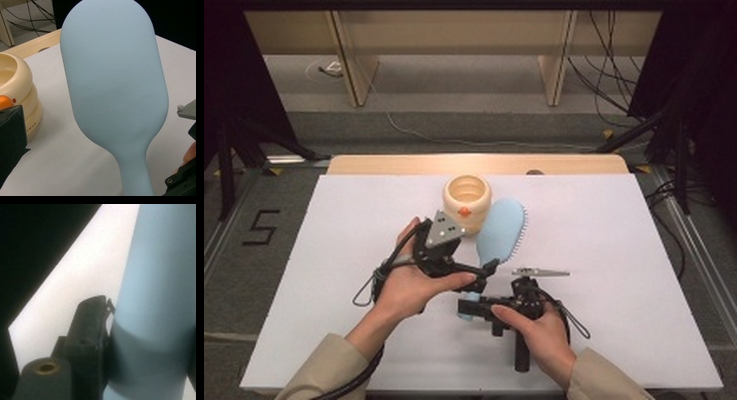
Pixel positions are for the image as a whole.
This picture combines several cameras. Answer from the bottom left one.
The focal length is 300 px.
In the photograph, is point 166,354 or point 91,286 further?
point 91,286

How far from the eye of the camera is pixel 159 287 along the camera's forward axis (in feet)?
0.266

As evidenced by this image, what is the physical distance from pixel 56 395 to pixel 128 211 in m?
0.313

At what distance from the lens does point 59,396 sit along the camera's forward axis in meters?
0.061

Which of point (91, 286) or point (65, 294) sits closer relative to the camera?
point (91, 286)

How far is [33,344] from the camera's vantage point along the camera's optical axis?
347mm

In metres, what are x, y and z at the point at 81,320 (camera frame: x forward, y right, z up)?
(0.090, -0.005, -0.006)

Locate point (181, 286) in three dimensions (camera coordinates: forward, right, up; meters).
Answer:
(0.081, 0.023, 0.004)

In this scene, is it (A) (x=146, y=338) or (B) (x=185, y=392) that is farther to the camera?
(B) (x=185, y=392)

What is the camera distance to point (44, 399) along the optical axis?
0.199 ft

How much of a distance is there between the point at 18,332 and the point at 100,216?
0.639ft

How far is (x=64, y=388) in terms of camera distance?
0.210ft

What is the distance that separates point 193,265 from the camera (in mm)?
81

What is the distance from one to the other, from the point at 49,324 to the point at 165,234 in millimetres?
276

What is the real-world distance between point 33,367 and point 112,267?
0.232m

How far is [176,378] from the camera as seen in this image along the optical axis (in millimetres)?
86

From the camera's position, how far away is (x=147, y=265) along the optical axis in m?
0.083
